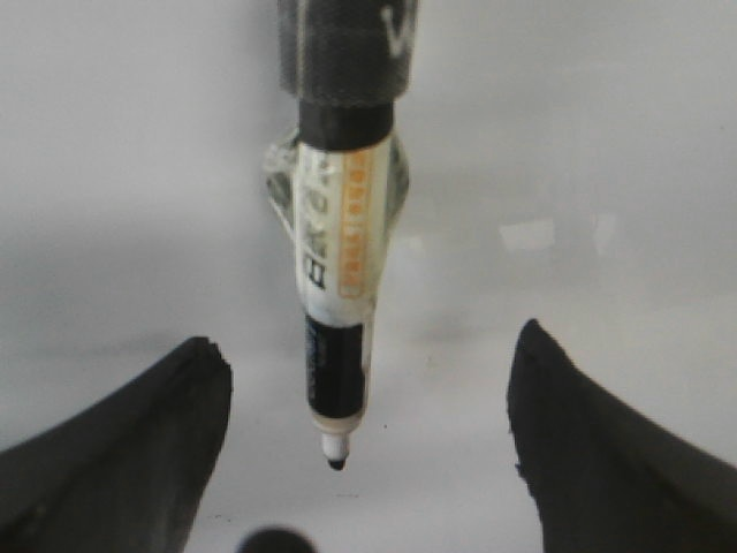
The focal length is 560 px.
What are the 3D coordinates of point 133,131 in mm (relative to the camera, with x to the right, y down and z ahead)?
(-48, -24, 115)

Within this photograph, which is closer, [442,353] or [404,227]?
[404,227]

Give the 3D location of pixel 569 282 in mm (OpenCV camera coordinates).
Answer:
(53, 9, 150)

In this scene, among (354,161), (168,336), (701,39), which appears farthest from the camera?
(168,336)

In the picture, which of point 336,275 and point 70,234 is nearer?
point 336,275

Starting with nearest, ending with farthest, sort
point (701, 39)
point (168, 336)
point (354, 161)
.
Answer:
1. point (354, 161)
2. point (701, 39)
3. point (168, 336)

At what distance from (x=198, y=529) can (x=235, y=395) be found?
0.078 m

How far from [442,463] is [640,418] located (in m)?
0.123

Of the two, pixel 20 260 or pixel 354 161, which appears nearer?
pixel 354 161

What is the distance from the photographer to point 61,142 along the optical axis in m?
0.115

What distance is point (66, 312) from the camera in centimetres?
14.2

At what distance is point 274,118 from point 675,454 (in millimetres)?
90

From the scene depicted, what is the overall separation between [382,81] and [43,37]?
6.5cm

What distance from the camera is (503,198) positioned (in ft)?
0.435

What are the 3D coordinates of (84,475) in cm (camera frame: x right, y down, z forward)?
(-3.6, 2.8, 7.2)

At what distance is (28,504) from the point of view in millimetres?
65

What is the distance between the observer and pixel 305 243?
0.346 feet

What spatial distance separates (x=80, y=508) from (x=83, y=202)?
2.85 inches

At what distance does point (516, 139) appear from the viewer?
4.86 inches

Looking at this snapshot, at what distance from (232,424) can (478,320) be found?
0.082 meters

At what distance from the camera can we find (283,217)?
0.388ft

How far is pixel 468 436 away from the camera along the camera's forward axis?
0.189 meters

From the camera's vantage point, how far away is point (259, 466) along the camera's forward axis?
0.618 feet
